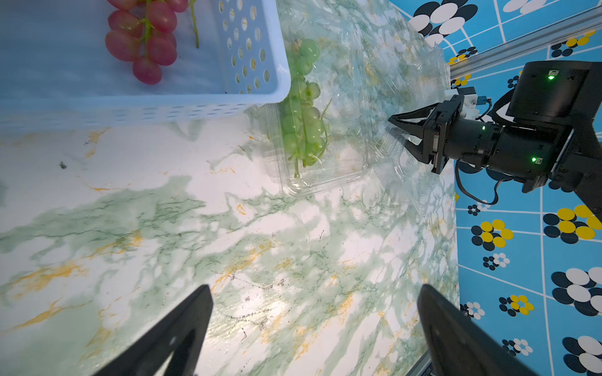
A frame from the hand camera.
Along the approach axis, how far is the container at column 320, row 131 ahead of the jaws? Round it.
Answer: About 0.23 meters
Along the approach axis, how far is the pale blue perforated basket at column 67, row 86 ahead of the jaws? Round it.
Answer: About 0.09 meters
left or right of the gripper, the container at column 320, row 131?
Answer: Right
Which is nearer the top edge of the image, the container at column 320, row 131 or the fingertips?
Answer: The container at column 320, row 131
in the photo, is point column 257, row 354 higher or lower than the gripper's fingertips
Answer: Lower
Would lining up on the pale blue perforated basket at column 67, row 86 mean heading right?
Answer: No
